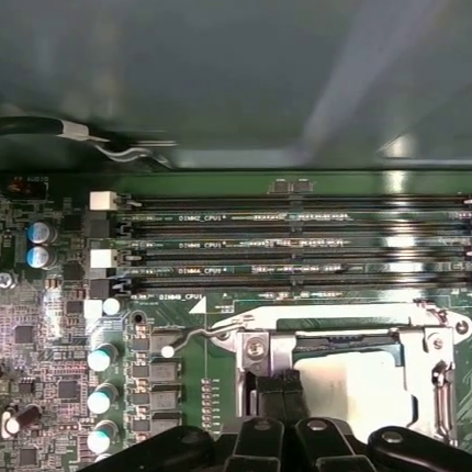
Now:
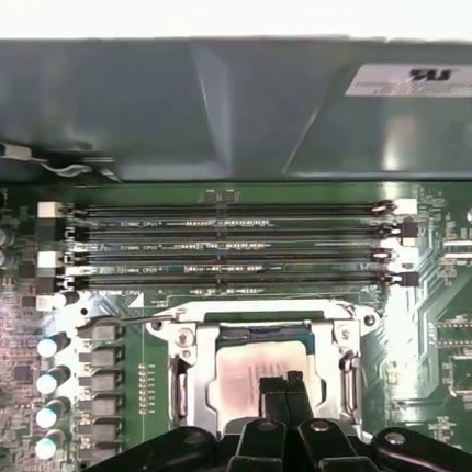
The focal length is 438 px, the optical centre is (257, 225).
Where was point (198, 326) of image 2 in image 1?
[271, 335]
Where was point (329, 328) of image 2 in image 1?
[420, 337]
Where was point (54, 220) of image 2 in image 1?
[106, 212]
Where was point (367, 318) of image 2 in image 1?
[458, 325]
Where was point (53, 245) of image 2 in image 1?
[103, 242]
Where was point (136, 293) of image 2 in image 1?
[198, 297]
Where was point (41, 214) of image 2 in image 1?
[93, 206]
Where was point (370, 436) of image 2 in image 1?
hidden
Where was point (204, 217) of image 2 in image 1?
[275, 210]
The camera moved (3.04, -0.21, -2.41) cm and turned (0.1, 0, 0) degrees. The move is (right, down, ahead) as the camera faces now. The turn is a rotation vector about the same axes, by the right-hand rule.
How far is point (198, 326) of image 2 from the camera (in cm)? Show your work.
In image 1: (271, 335)
Lens distortion: small
Corrected for the turn = (271, 335) rotated by (-0.1, 0, 0) degrees = (271, 336)
Parallax in x = 271 − 198 = 73 px
Pixels from centre = 271 − 257 = 14 px
Depth = (focal length × move right − pixels from centre × move ahead) / parallax = (438 × 3.04 − 14 × (-2.41)) / 73 = (1331.52 − (-33.74)) / 73 = 1365.26 / 73 = 18.7 cm
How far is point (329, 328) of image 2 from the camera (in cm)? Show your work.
In image 1: (420, 337)
Lens distortion: small
Corrected for the turn = (420, 337) rotated by (-0.1, 0, 0) degrees = (420, 338)
Parallax in x = 420 − 329 = 91 px
Pixels from centre = 420 − 257 = 163 px
Depth = (focal length × move right − pixels from centre × move ahead) / parallax = (438 × 3.04 − 163 × (-2.41)) / 91 = (1331.52 − (-392.83)) / 91 = 1724.35 / 91 = 18.9 cm
